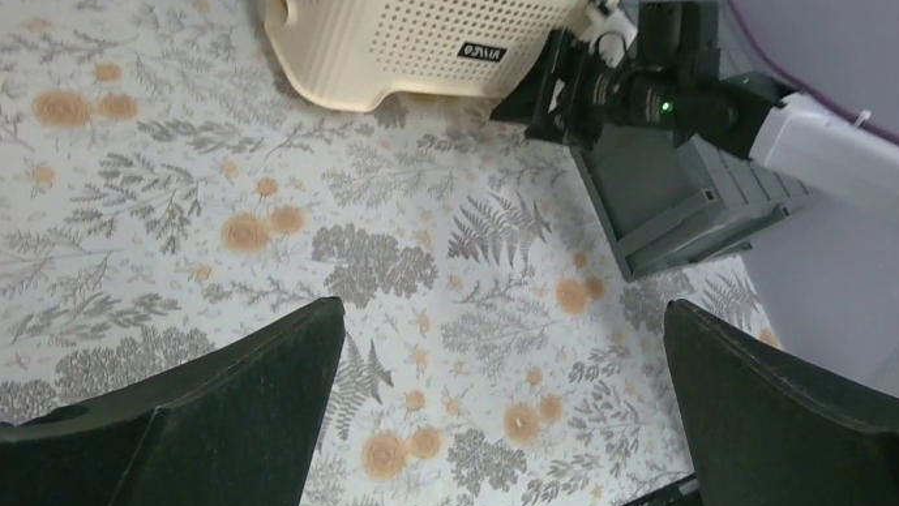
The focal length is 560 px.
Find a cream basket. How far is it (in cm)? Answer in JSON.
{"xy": [415, 4], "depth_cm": 50.0}
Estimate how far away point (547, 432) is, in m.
0.589
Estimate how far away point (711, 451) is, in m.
0.114
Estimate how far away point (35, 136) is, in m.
0.460
